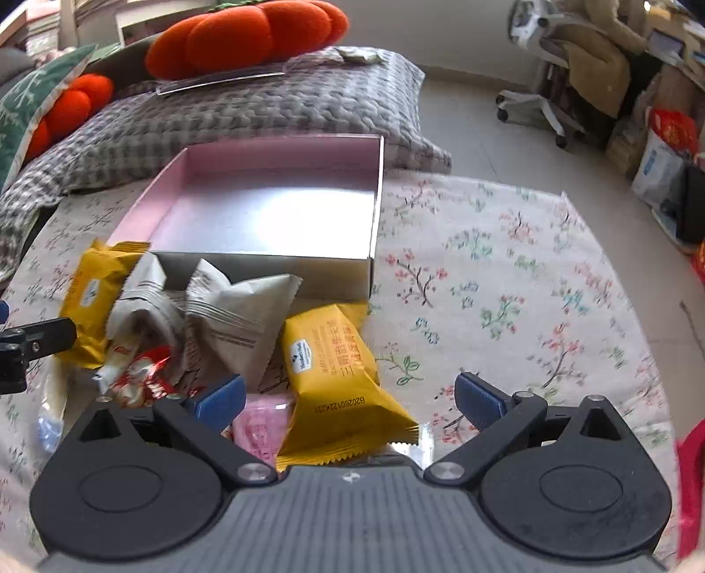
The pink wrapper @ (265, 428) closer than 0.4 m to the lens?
yes
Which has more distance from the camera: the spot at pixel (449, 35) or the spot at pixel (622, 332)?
the spot at pixel (449, 35)
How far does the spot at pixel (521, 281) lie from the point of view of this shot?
0.270 m
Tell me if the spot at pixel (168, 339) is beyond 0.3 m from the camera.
no
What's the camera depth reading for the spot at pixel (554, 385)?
0.206 m
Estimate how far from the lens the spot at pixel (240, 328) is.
0.189 m
